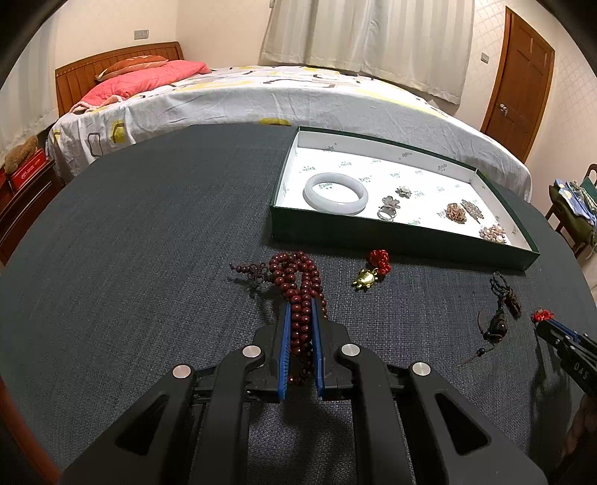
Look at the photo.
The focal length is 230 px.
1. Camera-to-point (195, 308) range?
14.2 cm from the camera.
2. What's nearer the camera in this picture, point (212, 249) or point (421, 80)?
Looks like point (212, 249).
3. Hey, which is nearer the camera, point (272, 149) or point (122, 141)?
Point (272, 149) is closer to the camera.
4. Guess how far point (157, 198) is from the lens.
That's 22.6 cm.
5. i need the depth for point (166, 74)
Looks like 80.5 cm.
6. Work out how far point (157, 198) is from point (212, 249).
Looks like 12.2 cm.
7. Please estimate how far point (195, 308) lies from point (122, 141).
Roughly 75.1 cm.
